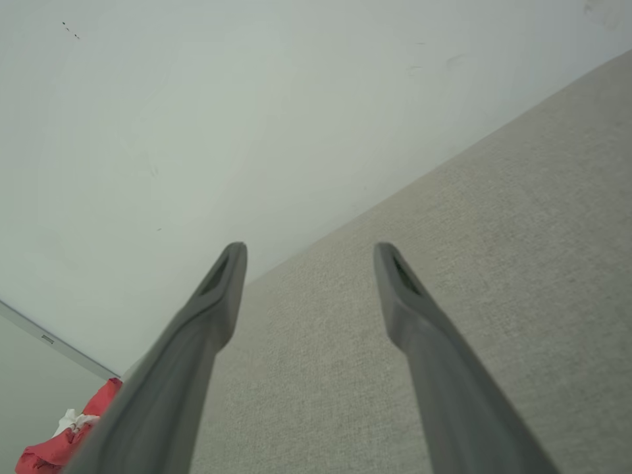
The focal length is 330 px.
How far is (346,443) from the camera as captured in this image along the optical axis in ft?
0.737

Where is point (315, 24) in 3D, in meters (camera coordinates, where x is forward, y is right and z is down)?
(0.493, -0.001, -0.331)

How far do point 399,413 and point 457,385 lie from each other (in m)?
0.178

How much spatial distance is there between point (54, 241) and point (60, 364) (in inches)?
17.20

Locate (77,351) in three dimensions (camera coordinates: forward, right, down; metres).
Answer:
(0.988, -0.761, 0.365)

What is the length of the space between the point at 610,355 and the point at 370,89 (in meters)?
0.486

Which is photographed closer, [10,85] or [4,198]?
[10,85]

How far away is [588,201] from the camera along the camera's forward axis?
237 millimetres

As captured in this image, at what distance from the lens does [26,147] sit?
636mm

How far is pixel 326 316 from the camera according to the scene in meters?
0.335

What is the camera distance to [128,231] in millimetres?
728

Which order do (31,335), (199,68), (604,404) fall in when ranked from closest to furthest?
(604,404) → (199,68) → (31,335)

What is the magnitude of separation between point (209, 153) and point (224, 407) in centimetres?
45.6

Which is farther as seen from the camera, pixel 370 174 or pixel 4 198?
pixel 4 198

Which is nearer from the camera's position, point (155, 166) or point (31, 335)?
point (155, 166)

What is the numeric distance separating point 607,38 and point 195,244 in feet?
2.727

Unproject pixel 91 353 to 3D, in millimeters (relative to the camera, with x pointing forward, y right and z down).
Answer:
(995, -716, 374)

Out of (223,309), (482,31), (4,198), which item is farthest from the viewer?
(4,198)

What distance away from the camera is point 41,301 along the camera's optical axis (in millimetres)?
882

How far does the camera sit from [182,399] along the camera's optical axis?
6.4cm

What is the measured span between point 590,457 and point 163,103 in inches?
26.92

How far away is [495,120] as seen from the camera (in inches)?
21.52

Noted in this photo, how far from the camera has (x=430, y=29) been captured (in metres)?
0.485
